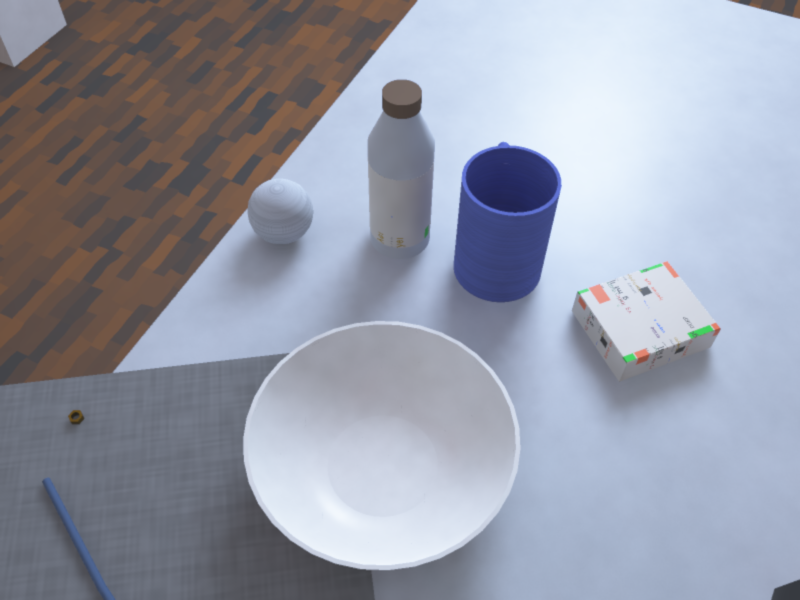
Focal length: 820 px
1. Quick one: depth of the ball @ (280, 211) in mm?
685mm
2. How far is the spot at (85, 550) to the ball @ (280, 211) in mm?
298mm
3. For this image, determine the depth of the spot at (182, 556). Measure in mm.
555mm
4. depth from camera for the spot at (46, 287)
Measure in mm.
1882mm
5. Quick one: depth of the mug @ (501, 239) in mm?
628mm
